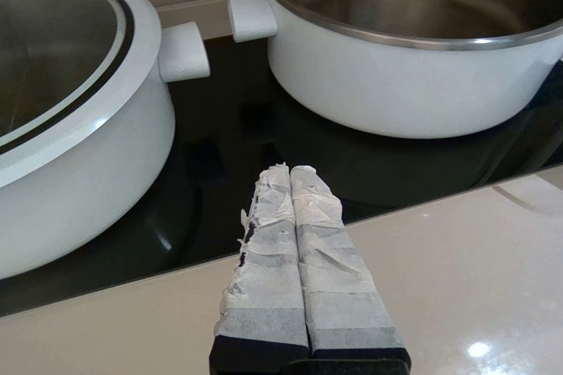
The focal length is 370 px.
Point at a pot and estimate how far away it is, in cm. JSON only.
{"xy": [405, 88], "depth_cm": 32.9}
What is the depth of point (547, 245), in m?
0.303
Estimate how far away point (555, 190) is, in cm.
33.8
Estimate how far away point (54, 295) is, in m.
0.289
